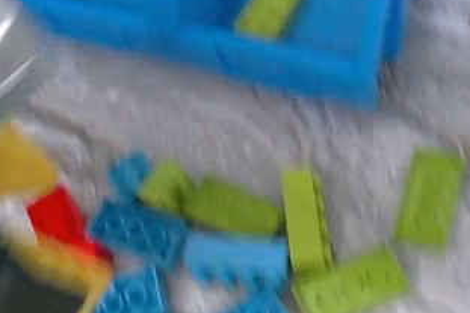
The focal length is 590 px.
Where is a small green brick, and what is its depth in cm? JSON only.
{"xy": [432, 194], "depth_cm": 36.8}
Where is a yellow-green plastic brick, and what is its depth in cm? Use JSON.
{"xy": [361, 285], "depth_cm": 35.3}
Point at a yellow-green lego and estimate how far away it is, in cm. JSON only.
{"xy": [268, 12], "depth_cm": 44.3}
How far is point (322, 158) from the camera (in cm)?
40.8
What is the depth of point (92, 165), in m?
0.450
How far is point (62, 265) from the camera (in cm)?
21.4
